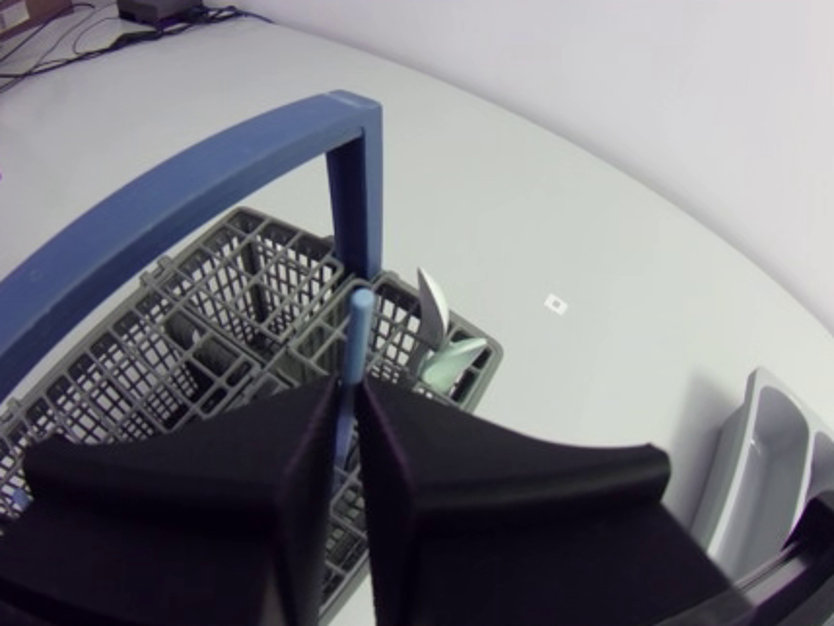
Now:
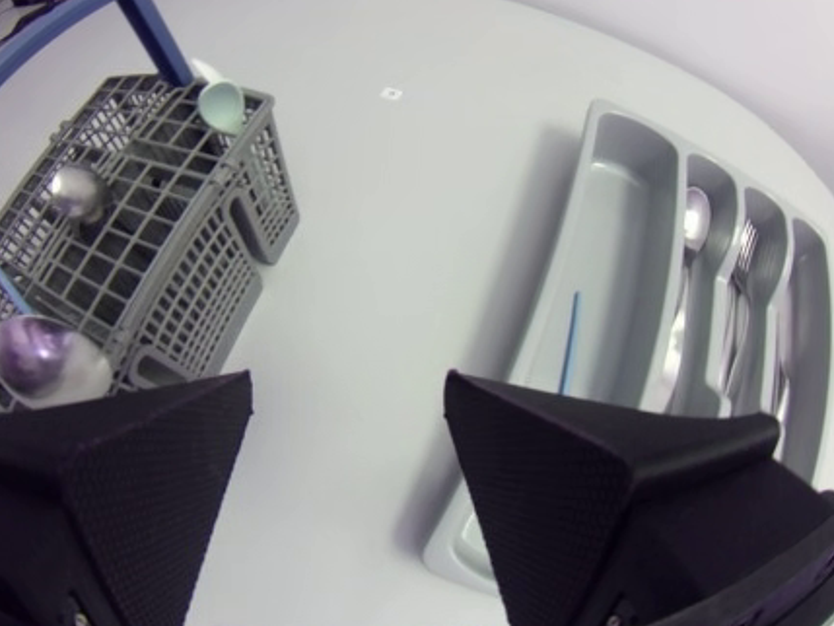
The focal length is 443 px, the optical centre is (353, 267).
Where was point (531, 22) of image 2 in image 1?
[685, 232]
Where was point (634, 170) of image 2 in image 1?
[762, 438]
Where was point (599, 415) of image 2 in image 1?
on the gripper
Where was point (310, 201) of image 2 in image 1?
hidden
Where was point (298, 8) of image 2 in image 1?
[452, 148]
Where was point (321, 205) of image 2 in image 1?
hidden
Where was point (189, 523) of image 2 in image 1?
on the gripper
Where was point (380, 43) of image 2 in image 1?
[543, 227]
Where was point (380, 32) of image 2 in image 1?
[543, 210]
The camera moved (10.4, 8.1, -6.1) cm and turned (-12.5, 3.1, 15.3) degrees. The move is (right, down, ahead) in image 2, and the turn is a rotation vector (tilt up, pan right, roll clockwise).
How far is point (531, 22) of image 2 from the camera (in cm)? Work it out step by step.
Match in image 1: (685, 232)
Lens distortion: too large to triangulate
Depth by eye ≈ 45.7 cm
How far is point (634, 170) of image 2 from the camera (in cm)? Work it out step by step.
Match in image 1: (762, 438)
Lens distortion: too large to triangulate
Depth by eye ≈ 32.6 cm
